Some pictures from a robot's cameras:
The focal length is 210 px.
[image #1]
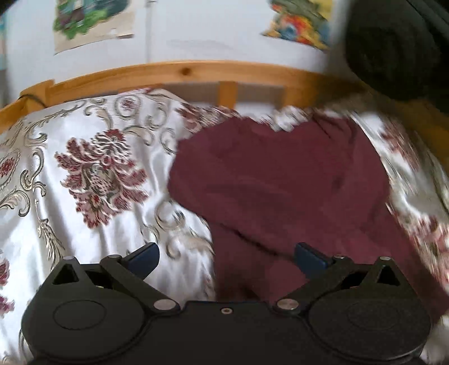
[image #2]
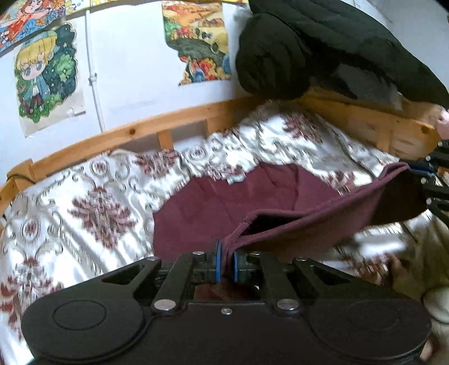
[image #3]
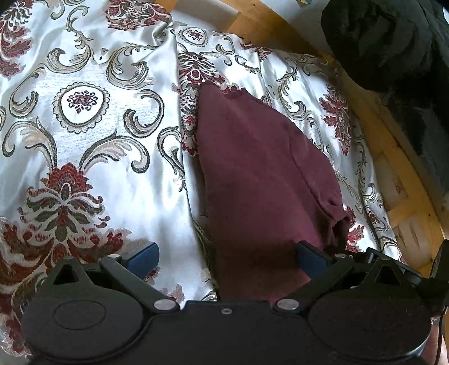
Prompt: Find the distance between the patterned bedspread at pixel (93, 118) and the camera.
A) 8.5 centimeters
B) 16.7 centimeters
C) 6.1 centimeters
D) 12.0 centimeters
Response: B) 16.7 centimeters

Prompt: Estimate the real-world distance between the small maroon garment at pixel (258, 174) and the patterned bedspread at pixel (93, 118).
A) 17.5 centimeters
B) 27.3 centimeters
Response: A) 17.5 centimeters

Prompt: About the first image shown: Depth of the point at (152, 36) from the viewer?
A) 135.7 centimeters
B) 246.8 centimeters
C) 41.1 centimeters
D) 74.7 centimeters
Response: C) 41.1 centimeters

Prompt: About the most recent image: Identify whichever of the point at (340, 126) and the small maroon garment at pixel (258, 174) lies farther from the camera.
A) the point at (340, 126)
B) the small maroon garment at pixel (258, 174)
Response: A) the point at (340, 126)

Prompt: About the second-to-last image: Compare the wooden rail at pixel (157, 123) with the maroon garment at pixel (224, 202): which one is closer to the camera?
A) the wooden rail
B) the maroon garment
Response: B) the maroon garment

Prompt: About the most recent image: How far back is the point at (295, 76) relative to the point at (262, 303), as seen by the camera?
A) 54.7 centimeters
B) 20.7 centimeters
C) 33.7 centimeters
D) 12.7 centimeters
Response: C) 33.7 centimeters

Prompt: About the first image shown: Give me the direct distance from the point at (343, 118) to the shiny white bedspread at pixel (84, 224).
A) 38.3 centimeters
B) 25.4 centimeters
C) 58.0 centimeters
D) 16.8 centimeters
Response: C) 58.0 centimeters

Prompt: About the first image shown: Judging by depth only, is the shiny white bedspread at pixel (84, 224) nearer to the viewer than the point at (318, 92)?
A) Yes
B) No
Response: A) Yes

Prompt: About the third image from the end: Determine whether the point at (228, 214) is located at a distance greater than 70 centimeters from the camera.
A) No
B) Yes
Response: A) No

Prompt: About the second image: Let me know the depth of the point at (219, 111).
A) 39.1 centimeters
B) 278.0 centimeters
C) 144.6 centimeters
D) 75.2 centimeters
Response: D) 75.2 centimeters

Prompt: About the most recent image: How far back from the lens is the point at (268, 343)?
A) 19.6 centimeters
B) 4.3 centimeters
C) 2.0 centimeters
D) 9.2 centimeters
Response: B) 4.3 centimeters

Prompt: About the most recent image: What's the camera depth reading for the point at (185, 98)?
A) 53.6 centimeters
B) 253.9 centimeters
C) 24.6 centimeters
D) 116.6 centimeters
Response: C) 24.6 centimeters

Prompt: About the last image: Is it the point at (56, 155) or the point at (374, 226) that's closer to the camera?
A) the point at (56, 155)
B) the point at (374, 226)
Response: A) the point at (56, 155)

